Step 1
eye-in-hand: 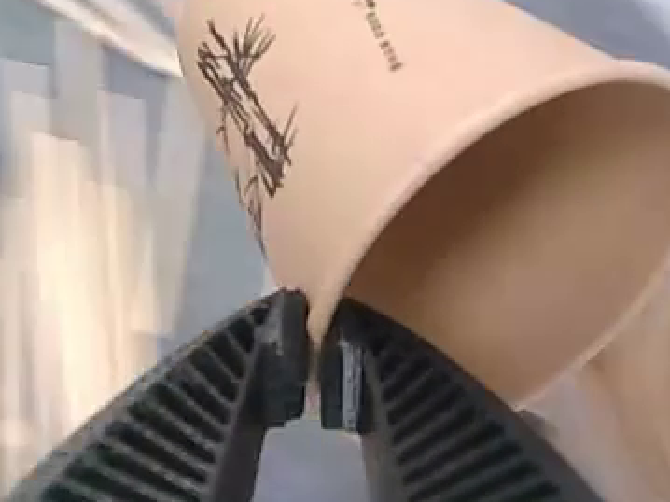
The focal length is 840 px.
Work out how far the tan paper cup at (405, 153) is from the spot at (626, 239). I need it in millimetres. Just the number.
68

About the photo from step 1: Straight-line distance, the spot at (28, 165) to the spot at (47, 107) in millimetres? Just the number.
27

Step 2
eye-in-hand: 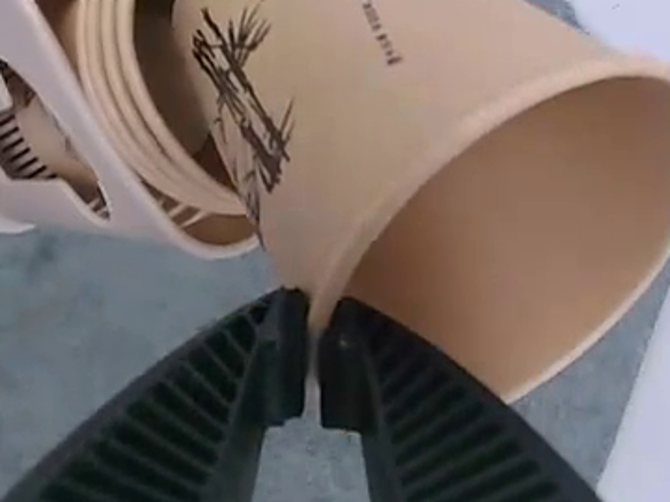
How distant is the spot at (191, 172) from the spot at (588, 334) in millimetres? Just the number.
89

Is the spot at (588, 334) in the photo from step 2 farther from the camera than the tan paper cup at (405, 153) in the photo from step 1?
Yep

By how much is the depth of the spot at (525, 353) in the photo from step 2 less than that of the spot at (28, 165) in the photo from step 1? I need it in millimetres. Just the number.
185

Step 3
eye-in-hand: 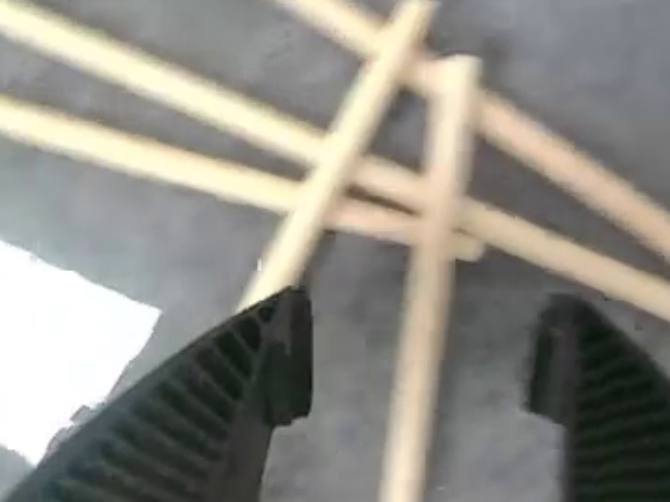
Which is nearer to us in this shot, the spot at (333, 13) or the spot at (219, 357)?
spot at (219, 357)

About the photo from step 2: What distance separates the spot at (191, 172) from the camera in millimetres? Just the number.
182

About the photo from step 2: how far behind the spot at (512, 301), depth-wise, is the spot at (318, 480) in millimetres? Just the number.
246

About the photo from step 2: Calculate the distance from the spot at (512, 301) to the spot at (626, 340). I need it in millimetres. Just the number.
449

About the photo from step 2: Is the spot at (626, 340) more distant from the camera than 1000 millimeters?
Nope

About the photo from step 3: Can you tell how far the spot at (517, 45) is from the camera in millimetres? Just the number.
145

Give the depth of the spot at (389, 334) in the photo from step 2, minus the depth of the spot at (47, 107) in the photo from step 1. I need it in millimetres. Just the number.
-243

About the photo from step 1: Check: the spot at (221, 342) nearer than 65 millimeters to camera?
Nope

